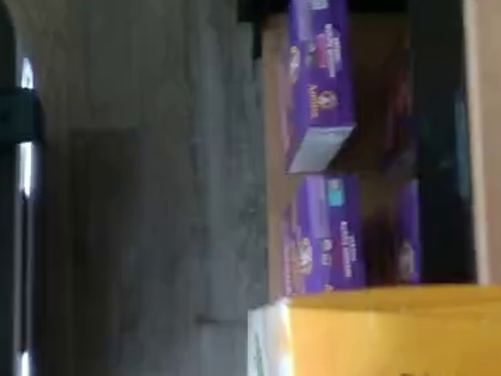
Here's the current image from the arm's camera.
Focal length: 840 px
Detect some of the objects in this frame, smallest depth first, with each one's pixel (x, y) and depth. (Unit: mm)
purple box: [322, 252], 766 mm
purple box: [407, 234], 809 mm

